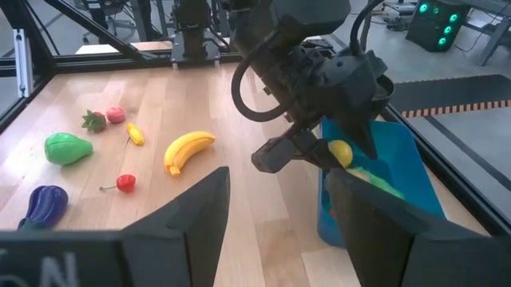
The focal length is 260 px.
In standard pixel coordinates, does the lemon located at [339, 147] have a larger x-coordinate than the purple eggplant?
yes
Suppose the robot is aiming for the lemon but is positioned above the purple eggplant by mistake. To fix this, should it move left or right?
right
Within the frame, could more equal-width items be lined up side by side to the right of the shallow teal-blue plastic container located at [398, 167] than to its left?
no
